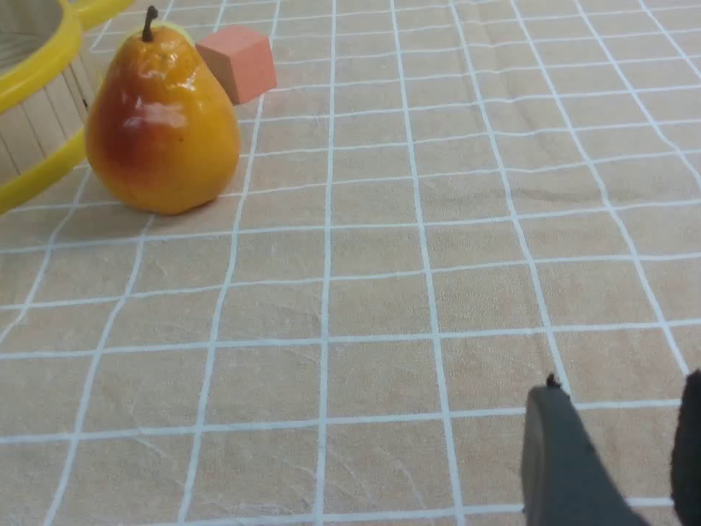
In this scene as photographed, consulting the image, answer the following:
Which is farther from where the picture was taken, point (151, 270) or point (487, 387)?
point (151, 270)

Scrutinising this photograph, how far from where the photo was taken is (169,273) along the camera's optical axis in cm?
32.5

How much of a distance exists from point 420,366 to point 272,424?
6.4 cm

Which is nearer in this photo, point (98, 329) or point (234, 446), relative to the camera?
point (234, 446)

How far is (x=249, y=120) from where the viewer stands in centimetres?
43.2

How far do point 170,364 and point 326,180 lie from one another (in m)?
0.143

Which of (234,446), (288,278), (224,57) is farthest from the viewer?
(224,57)

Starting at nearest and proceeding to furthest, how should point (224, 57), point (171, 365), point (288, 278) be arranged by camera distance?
1. point (171, 365)
2. point (288, 278)
3. point (224, 57)

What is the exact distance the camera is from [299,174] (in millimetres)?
380

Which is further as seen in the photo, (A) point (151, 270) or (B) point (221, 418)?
(A) point (151, 270)

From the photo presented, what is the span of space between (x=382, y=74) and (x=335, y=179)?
0.125 metres

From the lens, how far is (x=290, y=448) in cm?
24.7

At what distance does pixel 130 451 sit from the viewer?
9.94 inches

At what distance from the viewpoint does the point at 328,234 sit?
1.110 ft

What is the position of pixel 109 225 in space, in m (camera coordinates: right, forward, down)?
(-0.129, 0.359, -0.020)

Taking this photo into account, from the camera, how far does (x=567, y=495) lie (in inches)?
3.24

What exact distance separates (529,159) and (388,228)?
95 mm

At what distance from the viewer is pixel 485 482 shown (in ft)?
0.755

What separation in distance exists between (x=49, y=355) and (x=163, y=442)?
77mm

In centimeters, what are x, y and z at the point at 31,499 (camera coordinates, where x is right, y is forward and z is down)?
(-11.5, 24.2, 8.6)

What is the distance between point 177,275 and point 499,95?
0.235 m

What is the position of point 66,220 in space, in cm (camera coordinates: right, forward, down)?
(-15.5, 36.6, -2.3)

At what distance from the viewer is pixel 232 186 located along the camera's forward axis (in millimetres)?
377
